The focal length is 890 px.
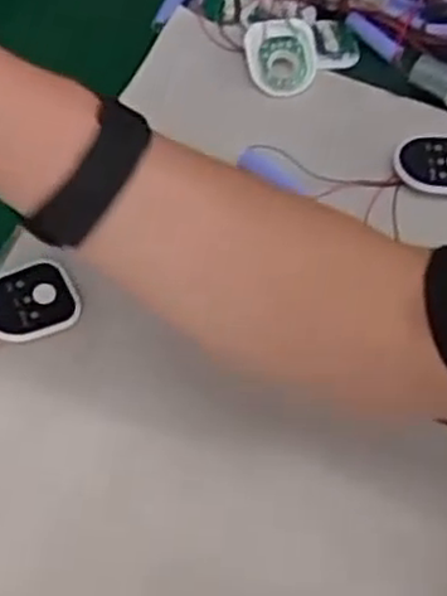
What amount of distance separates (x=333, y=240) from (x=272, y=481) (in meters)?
0.168

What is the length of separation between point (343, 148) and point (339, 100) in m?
0.046

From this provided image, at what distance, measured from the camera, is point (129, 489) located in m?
0.506

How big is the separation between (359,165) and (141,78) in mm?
165

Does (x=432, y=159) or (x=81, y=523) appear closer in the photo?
(x=81, y=523)

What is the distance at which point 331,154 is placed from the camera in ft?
2.069

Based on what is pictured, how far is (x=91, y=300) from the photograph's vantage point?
1.742 feet

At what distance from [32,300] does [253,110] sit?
0.761ft

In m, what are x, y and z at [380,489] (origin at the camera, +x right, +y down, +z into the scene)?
(0.086, 0.106, 0.510)

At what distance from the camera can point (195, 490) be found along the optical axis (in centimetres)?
50.8

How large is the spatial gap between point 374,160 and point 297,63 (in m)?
0.097

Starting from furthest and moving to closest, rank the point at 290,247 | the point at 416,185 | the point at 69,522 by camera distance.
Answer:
1. the point at 416,185
2. the point at 69,522
3. the point at 290,247

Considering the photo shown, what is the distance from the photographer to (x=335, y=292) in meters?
0.408

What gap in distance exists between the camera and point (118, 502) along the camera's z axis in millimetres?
501

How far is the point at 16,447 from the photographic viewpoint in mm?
501

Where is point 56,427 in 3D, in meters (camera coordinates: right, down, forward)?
(-0.098, 0.076, 0.513)

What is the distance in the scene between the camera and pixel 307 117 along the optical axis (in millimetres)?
647

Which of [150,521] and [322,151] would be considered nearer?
[150,521]

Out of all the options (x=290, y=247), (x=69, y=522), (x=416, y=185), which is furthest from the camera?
(x=416, y=185)

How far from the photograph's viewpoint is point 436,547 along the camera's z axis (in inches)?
19.13

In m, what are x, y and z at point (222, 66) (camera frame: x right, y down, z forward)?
(-0.001, -0.171, 0.655)

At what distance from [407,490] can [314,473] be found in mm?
51

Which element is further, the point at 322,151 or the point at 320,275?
the point at 322,151
